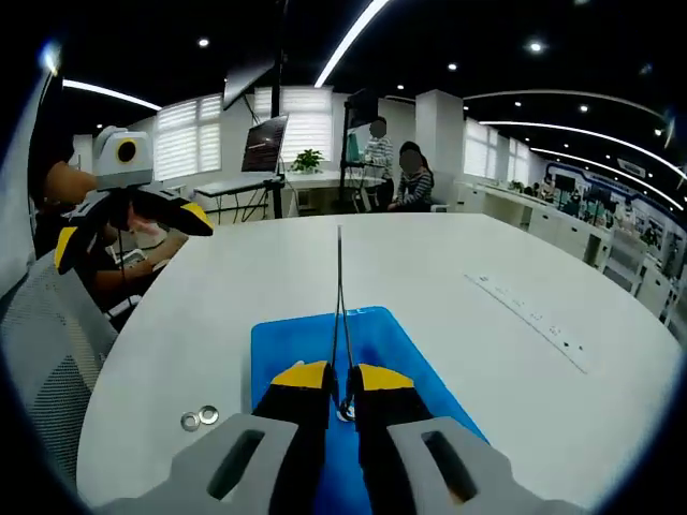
Input: How far is the spot at 537,258 from where the picture was taken in inches? No need to be exact.
Output: about 18 in
Input: Report the point-to-point distance between the blue container seen at 281,348 and the spot at 492,135. Give it in inches. No need to be exact.
Output: about 251 in
Input: What's the difference between how far the spot at 498,152 is and how far the blue container seen at 281,348 is from the camera in inches? No need to be exact.
Output: about 163 in
Input: depth of the spot at 449,149
Give it in inches. No need to be exact.
Output: about 141 in
Input: Tell me how far into the scene the spot at 404,234 sits, measured from the camera. Give it in inches. No need to be exact.
Output: about 22 in
Input: What's the length of the vector from the spot at 537,258 to the spot at 449,149 in inches? No need to be exact.
Output: about 159 in
Input: Depth reading at the spot at 520,318 in inches? No need to be exact.
Output: about 10 in
Input: What's the depth of the spot at 500,416 in this frame in inches? No need to be exact.
Output: about 5 in
